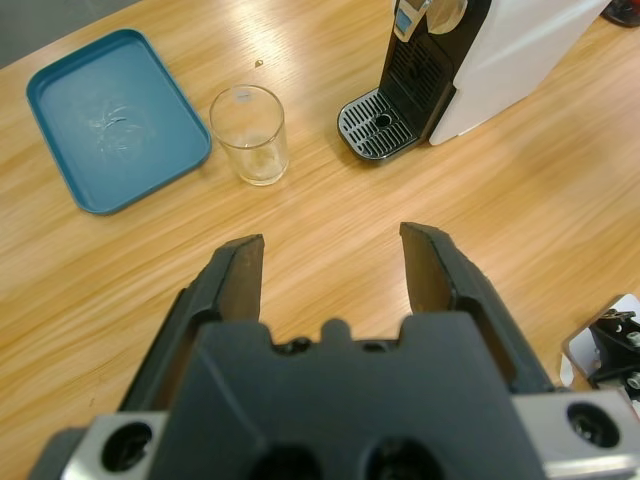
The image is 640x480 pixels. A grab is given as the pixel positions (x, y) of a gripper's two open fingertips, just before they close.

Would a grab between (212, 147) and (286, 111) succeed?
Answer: Yes

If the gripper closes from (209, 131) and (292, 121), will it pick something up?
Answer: Yes

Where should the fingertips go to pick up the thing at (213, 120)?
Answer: [[207, 138], [290, 114]]

